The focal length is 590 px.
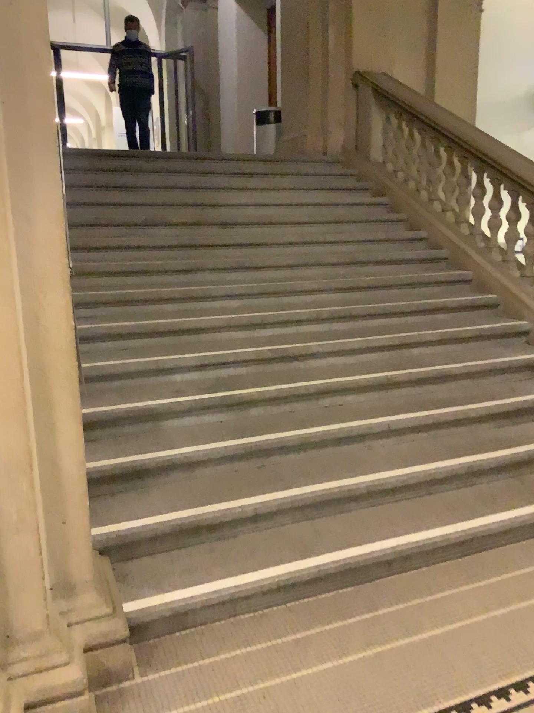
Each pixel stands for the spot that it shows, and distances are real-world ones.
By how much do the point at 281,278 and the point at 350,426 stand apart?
155 cm

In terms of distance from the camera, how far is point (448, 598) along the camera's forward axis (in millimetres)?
2439

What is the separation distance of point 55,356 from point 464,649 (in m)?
1.76

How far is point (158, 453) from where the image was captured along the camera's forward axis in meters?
2.86

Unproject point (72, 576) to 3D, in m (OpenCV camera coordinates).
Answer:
(-0.64, 0.76, 1.97)

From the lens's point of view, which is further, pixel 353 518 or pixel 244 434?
pixel 244 434

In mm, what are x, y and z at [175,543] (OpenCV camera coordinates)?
(-389, 833, 2535)

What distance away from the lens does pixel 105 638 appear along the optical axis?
2.02 m

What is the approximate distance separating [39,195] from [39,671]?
1413 millimetres

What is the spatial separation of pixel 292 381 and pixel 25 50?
2223 mm

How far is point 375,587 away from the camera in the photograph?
8.25ft

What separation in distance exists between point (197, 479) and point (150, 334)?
1.17 meters

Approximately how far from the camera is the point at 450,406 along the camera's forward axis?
348 centimetres

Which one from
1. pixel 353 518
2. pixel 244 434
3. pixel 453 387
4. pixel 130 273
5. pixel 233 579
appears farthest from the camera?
pixel 130 273

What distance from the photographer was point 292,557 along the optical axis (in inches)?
97.4

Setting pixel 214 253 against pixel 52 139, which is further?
pixel 214 253

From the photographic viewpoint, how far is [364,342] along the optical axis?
3881mm

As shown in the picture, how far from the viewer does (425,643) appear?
2.18 meters

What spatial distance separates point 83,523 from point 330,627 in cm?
102

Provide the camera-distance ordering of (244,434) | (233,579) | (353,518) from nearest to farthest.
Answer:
(233,579) → (353,518) → (244,434)

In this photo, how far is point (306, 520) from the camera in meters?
2.71

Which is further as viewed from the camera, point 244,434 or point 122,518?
point 244,434

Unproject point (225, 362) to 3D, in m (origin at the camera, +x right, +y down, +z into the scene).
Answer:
(-0.24, 0.08, 3.51)
